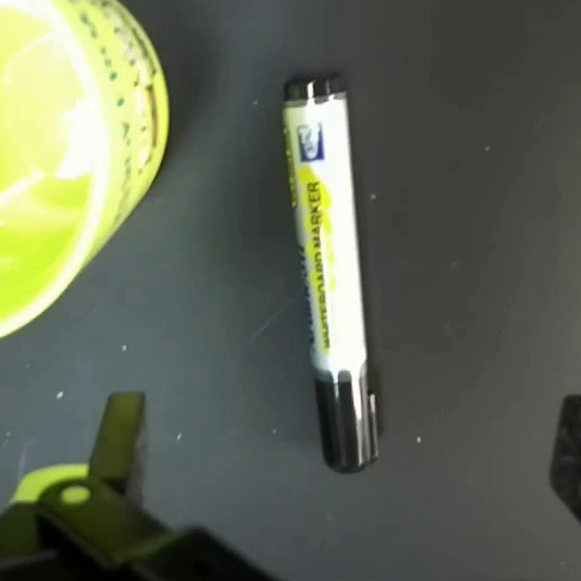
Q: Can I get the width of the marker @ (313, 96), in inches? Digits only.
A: 0.7
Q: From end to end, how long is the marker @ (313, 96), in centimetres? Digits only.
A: 12.8
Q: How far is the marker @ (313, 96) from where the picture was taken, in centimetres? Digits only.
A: 21.9
